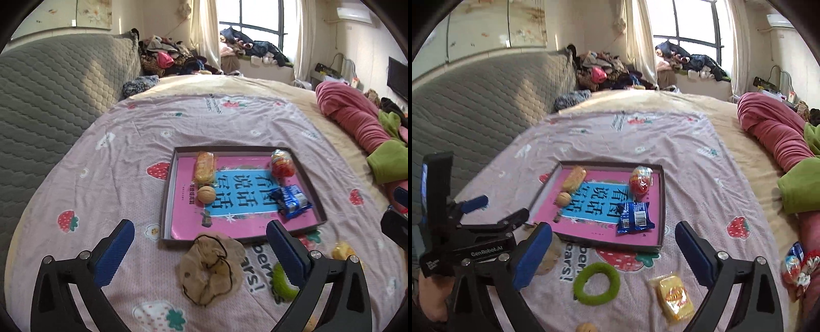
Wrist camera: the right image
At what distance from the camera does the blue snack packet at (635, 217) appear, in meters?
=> Around 0.290 meters.
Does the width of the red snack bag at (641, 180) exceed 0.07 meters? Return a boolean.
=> False
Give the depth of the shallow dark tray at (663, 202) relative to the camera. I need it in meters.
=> 0.319 meters from the camera.
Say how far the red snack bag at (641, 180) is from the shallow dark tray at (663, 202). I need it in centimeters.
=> About 6.8 centimeters apart.
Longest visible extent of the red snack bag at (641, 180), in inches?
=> I'd say 2.9 inches.
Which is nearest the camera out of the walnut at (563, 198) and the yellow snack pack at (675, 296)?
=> Closer: the yellow snack pack
